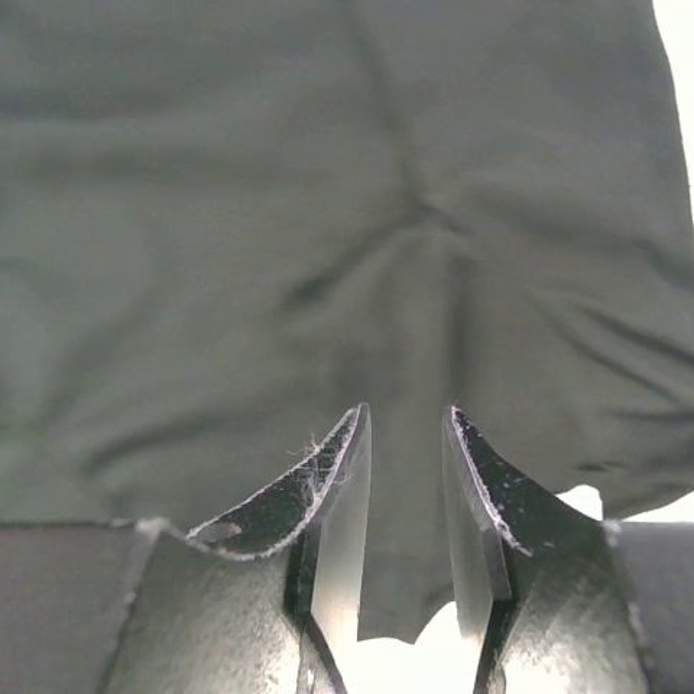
[request] Estimate how far the cloth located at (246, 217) sits to the left or right of the gripper tips.
Options: 2.5 inches left | 2.5 inches right
[reply] 2.5 inches left
[request] Question for the scene: gripper goes 2.6 inches ahead in its facing direction — is the cloth still beyond it?
Options: No | Yes
[reply] Yes
